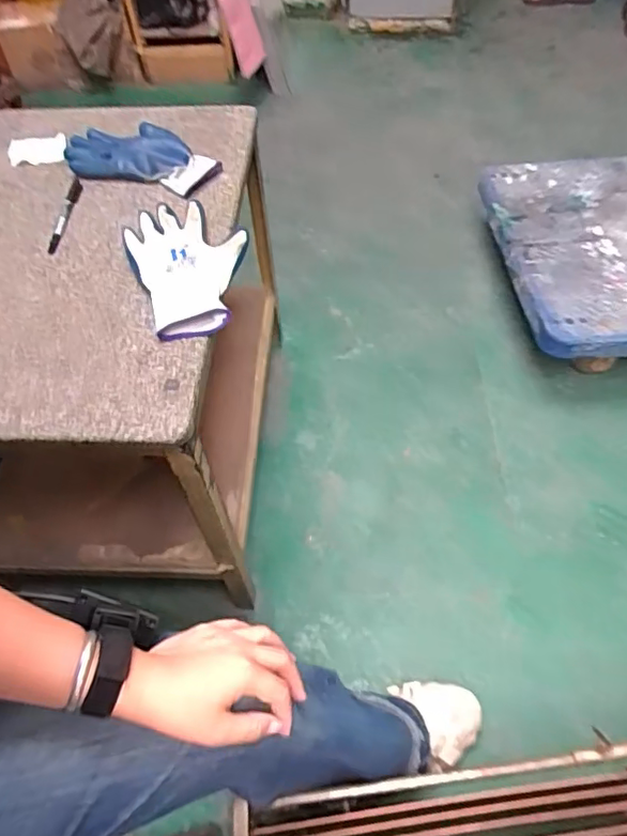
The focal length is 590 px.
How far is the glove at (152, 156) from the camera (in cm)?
81.8
